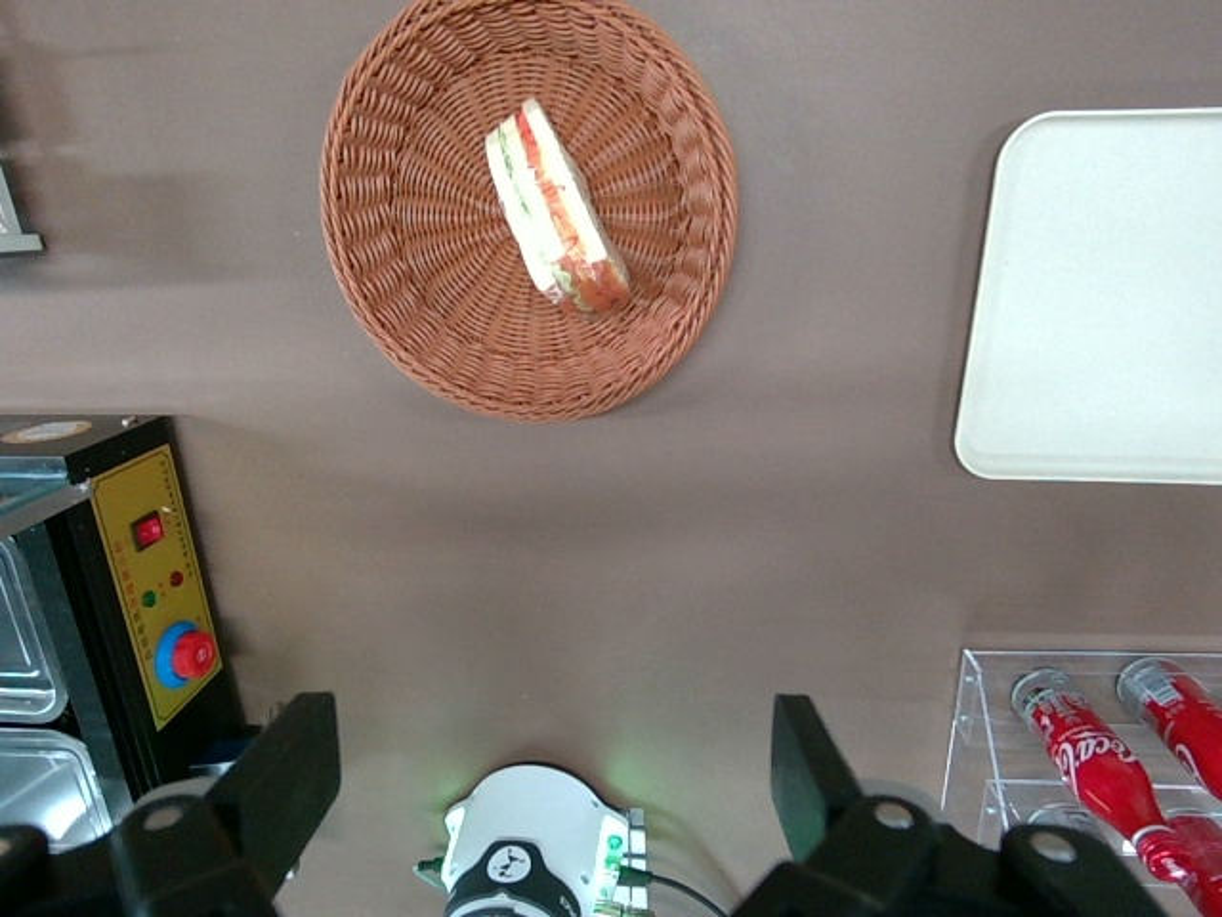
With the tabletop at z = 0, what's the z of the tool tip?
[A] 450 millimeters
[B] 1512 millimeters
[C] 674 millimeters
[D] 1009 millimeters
[A]
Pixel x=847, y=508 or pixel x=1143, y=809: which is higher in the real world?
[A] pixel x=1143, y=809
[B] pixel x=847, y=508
[A]
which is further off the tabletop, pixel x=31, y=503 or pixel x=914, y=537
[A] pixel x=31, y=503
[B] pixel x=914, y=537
[A]
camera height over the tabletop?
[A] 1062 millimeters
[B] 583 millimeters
[B]
